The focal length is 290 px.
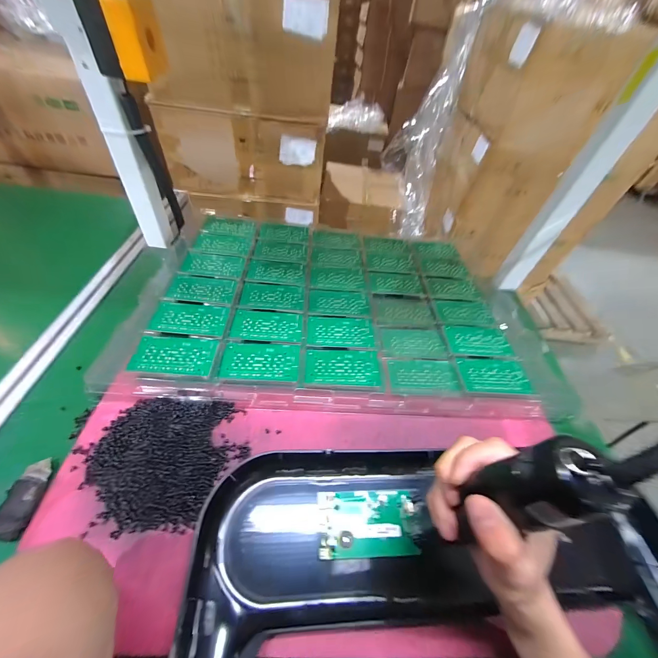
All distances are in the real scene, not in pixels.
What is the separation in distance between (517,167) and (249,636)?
130.7 centimetres

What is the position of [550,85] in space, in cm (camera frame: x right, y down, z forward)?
(63.6, -70.0, 83.4)

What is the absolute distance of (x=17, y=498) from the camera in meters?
0.29

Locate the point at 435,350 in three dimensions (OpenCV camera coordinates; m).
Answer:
(0.175, 0.035, 0.478)

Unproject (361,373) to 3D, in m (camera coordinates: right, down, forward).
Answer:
(0.046, 0.064, 0.418)

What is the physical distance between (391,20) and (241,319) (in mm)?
2585

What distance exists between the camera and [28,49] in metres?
1.04

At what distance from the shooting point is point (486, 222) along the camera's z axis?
3.771ft

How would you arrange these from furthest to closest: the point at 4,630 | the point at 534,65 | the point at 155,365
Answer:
1. the point at 534,65
2. the point at 155,365
3. the point at 4,630

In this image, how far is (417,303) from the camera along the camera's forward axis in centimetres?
55.0

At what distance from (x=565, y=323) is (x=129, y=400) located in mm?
1979

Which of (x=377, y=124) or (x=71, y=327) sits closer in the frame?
(x=71, y=327)

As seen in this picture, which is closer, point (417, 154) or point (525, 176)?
point (525, 176)

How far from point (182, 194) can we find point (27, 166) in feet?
2.27

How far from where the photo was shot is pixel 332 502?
324mm

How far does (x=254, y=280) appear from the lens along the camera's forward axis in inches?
20.74

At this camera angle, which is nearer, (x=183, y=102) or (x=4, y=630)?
(x=4, y=630)

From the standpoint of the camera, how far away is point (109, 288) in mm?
525

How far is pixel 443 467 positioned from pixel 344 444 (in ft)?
0.61

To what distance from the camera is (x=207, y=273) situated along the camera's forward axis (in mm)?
523

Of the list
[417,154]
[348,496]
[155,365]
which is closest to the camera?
[348,496]

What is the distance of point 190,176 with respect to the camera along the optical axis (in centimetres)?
97.6

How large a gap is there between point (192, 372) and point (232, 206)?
896 millimetres
